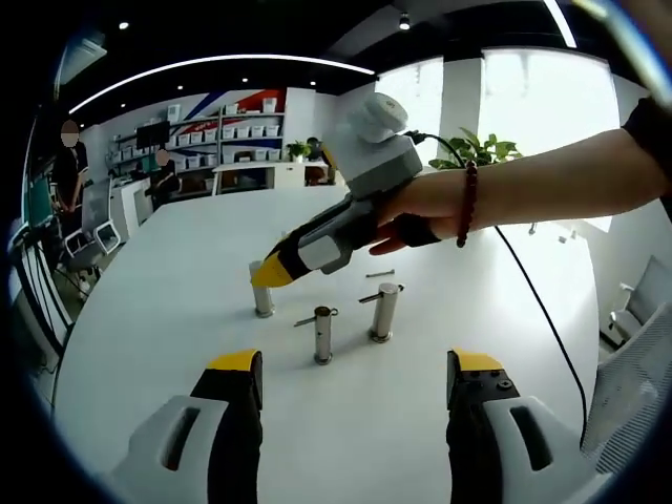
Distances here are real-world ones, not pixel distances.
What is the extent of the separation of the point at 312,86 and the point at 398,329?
232.52 inches

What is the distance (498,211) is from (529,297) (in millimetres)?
299

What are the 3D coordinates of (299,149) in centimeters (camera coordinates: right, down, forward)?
(-72.3, -155.3, 294.9)

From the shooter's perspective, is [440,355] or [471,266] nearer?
[440,355]

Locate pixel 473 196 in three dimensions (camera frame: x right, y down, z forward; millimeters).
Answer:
(90, -43, 140)

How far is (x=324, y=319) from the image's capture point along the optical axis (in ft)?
0.548

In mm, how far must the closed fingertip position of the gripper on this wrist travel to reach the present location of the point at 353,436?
80

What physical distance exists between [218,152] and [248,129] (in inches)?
31.98

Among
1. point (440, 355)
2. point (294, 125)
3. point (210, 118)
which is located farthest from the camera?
point (294, 125)

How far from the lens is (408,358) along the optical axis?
20.3cm

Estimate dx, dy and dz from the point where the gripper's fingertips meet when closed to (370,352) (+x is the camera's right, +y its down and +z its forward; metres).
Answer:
(0.018, 0.040, 0.095)

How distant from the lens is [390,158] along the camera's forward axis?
149 millimetres

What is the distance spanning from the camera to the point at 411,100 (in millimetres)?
2967

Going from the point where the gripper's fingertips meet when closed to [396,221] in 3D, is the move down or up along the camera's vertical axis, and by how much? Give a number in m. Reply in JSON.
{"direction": "up", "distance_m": 0.089}

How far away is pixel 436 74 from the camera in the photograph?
2.372 metres

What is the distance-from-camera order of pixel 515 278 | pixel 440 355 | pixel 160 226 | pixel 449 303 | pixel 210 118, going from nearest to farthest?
pixel 440 355, pixel 449 303, pixel 515 278, pixel 160 226, pixel 210 118

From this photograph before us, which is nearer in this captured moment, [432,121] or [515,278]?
[515,278]

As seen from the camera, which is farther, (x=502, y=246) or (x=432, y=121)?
(x=432, y=121)

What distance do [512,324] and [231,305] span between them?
38.7cm

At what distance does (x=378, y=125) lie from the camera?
0.137 metres

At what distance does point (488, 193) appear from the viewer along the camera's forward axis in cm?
13.6

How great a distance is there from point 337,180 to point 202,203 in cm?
294.6

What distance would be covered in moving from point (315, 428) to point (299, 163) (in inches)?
114.41

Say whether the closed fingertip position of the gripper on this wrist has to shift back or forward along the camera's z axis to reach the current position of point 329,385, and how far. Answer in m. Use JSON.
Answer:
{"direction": "forward", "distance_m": 0.055}

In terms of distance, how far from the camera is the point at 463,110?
2146 millimetres

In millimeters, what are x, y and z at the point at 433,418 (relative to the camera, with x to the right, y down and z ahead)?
(71, 137, 140)

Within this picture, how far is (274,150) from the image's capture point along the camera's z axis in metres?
4.387
